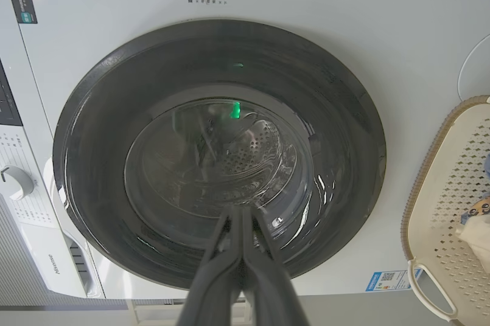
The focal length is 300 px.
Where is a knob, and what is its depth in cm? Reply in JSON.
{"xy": [12, 181], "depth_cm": 43.9}
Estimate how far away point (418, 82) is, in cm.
39.5
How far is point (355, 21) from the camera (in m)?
0.351
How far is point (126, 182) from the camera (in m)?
0.449
